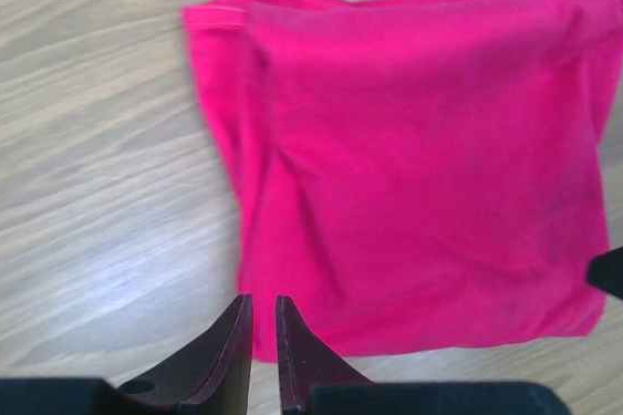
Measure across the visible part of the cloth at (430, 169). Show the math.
Real size ≈ 21.6 cm
Edges: (227, 169), (599, 169)
Size in the image = 599 − 227 = 372 px
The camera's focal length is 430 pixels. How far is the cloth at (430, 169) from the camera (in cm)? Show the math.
Distance = focal length × real size / size in the image = 430 × 21.6 / 372 = 25.0 cm
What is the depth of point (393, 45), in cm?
20.6
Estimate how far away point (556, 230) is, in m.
0.25
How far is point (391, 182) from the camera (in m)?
0.23
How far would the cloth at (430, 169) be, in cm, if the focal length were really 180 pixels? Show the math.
Distance = focal length × real size / size in the image = 180 × 21.6 / 372 = 10.5 cm
